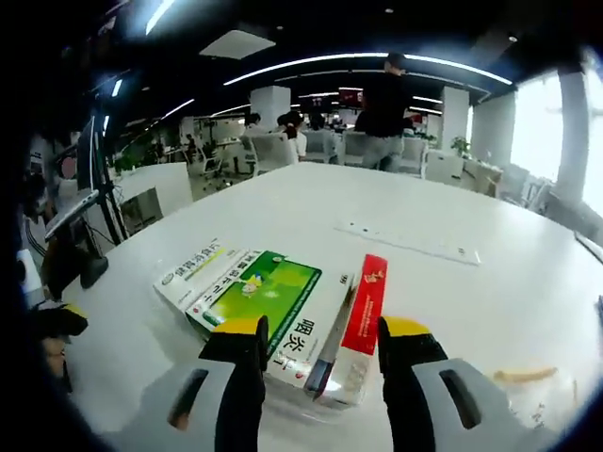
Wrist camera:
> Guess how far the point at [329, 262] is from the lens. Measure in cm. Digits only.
30.3
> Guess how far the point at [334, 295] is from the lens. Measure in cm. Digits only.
16.6
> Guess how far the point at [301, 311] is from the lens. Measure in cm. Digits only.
15.0
